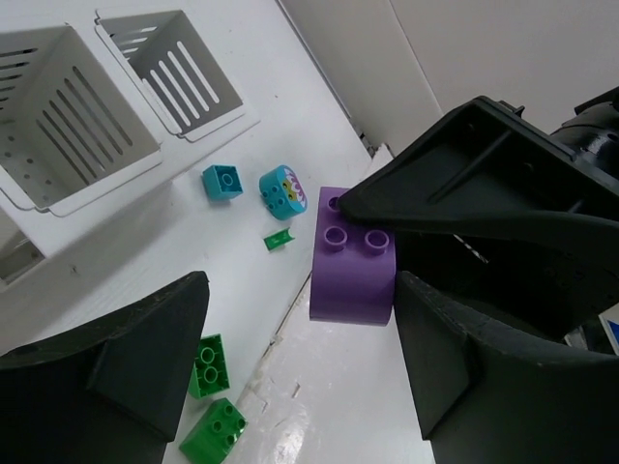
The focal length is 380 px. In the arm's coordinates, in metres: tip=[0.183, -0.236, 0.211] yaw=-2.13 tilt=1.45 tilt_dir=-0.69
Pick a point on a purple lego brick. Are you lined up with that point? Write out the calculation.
Purple lego brick: at (353, 270)
Spot straight below the gripper: (297, 278)
Offset right in the picture ~ 0.006 m
Offset up in the picture ~ -0.001 m
Picture right, in the arm's axes = (cos(yaw), sin(yaw)) = (cos(-2.13), sin(-2.13)) = (-0.531, -0.848)
Picture up, in the arm's axes = (-sin(yaw), cos(yaw)) = (0.848, -0.531)
Move = offset right * picture right + offset up * picture up = 0.006 * (-0.531, -0.848) + (-0.001) * (0.848, -0.531) = (-0.004, -0.005) m
Goal = tip + move = (0.183, -0.236) + (-0.004, -0.005) = (0.179, -0.241) m
Distance to move = sqrt((-0.004)**2 + (-0.005)**2) = 0.006 m
Lined up (within 0.02 m)? 0.006 < 0.02, so yes
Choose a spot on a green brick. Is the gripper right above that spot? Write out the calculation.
Green brick: at (209, 374)
Spot straight below the gripper: (297, 278)
Offset right in the picture ~ 0.092 m, after correcting for the viewing angle (in raw pixels, the point is left of the landing spot)
Offset up in the picture ~ -0.006 m
Picture right, in the arm's axes = (cos(yaw), sin(yaw)) = (cos(-2.13), sin(-2.13)) = (-0.531, -0.848)
Picture up, in the arm's axes = (-sin(yaw), cos(yaw)) = (0.848, -0.531)
Move = offset right * picture right + offset up * picture up = 0.092 * (-0.531, -0.848) + (-0.006) * (0.848, -0.531) = (-0.054, -0.075) m
Goal = tip + move = (0.183, -0.236) + (-0.054, -0.075) = (0.129, -0.311) m
Distance to move = sqrt((-0.054)**2 + (-0.075)**2) = 0.092 m
Lined up (within 0.02 m)? 0.092 >= 0.02, so no
